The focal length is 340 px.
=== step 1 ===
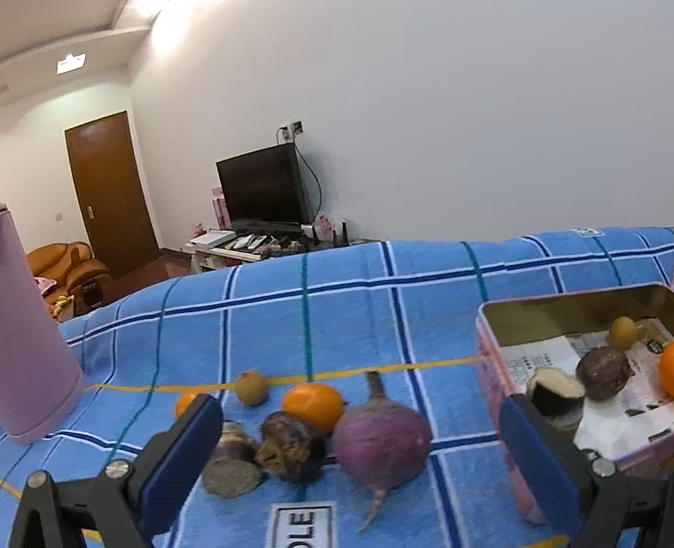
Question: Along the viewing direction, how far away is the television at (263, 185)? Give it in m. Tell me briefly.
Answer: Roughly 1.824 meters from the viewpoint.

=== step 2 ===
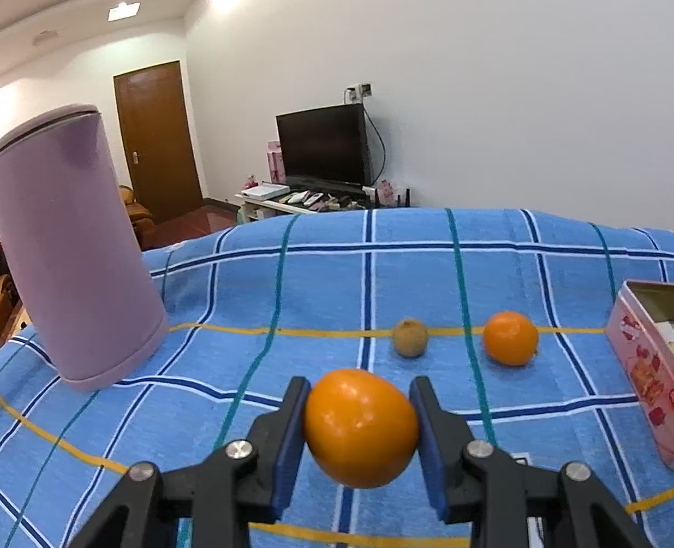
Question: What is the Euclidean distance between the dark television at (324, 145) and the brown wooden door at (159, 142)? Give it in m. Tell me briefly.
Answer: Approximately 2.895 meters.

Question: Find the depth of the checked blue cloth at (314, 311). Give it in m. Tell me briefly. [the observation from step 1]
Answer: Somewhere near 0.289 meters.

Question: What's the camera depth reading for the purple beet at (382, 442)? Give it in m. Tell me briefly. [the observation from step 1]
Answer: 0.143 meters, roughly.

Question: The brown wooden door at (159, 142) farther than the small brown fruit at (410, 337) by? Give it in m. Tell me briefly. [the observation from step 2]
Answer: Estimated 3.286 meters.

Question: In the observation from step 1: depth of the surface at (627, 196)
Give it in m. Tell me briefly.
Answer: Close to 0.794 meters.

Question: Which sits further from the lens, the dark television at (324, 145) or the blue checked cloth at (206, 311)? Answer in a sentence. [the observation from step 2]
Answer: The more distant is the dark television.

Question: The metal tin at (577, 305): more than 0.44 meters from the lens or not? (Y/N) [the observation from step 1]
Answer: N.

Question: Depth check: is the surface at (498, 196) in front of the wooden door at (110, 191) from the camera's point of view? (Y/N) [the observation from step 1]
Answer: Y.

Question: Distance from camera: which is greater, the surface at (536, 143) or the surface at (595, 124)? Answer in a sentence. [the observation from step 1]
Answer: That would be the surface at (536, 143).

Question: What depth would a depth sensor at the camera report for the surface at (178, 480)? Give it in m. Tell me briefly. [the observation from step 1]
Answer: 0.070 meters or so.

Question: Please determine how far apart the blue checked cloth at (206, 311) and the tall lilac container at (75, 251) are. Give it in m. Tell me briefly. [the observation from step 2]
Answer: Roughly 0.145 meters.

